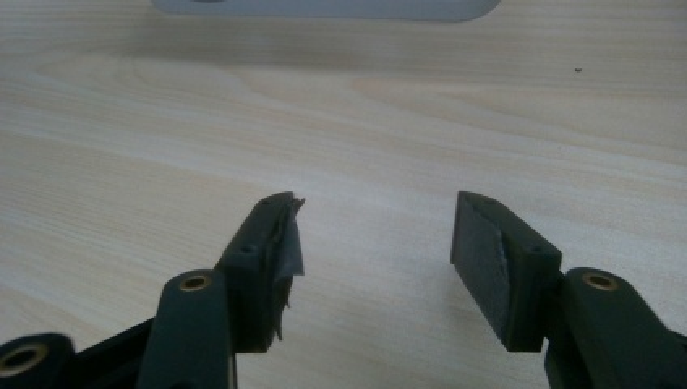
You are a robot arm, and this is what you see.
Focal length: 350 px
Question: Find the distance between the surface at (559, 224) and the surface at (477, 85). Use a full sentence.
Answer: The surface at (559, 224) and the surface at (477, 85) sit about 0.071 meters from each other.

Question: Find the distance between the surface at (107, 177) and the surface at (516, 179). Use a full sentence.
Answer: The surface at (107, 177) and the surface at (516, 179) sit about 0.201 meters from each other.

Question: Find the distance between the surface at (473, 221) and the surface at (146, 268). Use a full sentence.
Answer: The surface at (473, 221) and the surface at (146, 268) sit about 0.143 meters from each other.

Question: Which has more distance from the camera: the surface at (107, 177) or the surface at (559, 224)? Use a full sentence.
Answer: Between the surface at (559, 224) and the surface at (107, 177), the object deeper in the scene is the surface at (107, 177).

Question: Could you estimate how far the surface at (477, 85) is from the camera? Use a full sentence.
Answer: The surface at (477, 85) lies at roughly 0.159 meters from the camera.

